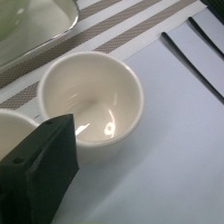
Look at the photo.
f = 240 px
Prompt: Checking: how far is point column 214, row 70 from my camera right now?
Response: Around 10 inches

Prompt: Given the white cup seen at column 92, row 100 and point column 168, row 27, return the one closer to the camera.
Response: The white cup seen at column 92, row 100

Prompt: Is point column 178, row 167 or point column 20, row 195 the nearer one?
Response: Point column 20, row 195

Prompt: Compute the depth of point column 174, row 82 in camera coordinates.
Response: Around 9 inches

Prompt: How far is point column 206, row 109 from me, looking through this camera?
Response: Around 9 inches

